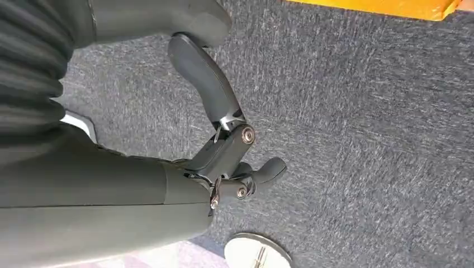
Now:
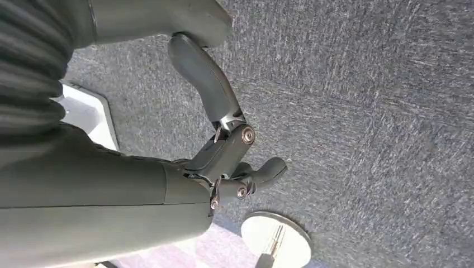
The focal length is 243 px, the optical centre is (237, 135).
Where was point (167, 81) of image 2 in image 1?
[153, 106]
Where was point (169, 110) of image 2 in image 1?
[154, 134]
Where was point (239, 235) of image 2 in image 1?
[222, 257]
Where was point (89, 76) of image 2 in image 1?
[76, 99]
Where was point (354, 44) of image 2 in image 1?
[323, 79]
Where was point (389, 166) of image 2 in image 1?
[359, 188]
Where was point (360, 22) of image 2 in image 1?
[326, 61]
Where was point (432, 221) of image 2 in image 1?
[401, 240]
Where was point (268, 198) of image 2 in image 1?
[250, 220]
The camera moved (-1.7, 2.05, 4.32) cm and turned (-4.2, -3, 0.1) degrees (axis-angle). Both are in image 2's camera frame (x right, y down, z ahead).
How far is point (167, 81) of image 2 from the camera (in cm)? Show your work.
Match in image 1: (153, 106)
Lens distortion: small
With the camera's turn undone = (153, 106) rotated by (4.2, 3, -0.1) degrees = (166, 89)
Shift in y = 89 - 81 = 8 px, too small to triangulate
Estimated depth ~ 86.7 cm
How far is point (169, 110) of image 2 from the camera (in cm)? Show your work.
Match in image 1: (154, 134)
Lens distortion: small
With the camera's turn undone = (154, 134) rotated by (4.2, 3, -0.1) degrees = (168, 116)
Shift in y = 116 - 110 = 6 px, too small to triangulate
Estimated depth ~ 94.3 cm
